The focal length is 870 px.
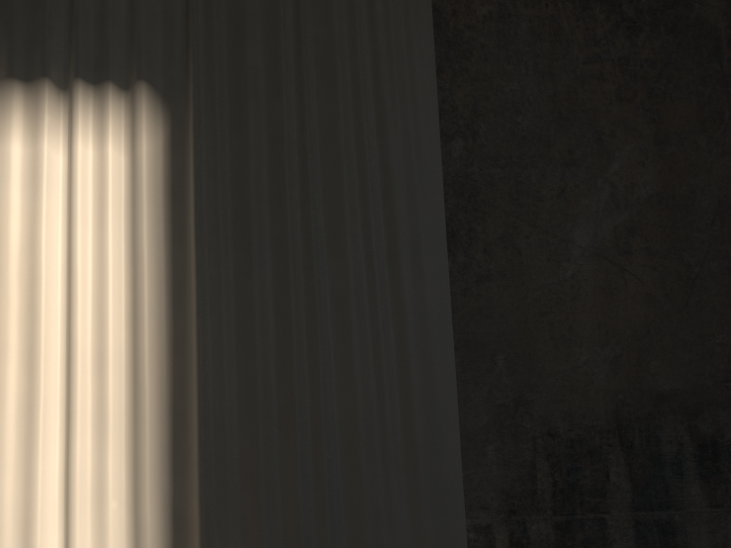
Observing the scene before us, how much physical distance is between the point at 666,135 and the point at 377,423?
9.96ft

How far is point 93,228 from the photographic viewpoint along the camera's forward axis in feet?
17.8

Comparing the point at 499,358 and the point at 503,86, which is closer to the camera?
the point at 499,358

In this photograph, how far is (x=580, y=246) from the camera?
6.06 metres

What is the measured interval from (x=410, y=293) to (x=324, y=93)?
1.46m

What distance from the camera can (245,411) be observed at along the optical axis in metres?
5.17

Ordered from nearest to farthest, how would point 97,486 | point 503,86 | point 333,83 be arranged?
point 97,486 → point 333,83 → point 503,86

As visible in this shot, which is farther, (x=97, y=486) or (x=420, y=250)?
(x=420, y=250)

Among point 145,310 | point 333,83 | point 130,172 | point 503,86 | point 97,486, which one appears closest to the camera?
point 97,486

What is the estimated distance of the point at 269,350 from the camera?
5.31 metres

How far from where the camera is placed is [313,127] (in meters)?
5.88

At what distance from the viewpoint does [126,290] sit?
5.34 m

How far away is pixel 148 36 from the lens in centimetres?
587

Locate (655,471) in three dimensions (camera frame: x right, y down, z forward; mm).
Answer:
(1914, 1292, 5613)

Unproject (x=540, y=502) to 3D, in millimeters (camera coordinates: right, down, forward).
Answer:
(1125, 1458, 5426)

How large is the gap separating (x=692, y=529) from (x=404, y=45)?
3.76 m

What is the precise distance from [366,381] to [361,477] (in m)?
0.60

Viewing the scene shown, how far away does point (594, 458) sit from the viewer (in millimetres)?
5576

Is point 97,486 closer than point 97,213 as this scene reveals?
Yes

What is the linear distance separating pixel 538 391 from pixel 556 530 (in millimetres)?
914

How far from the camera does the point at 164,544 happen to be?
16.0 ft

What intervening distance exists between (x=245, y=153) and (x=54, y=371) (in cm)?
181

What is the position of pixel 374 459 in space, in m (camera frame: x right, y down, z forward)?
(0.05, 1.12, 5.20)
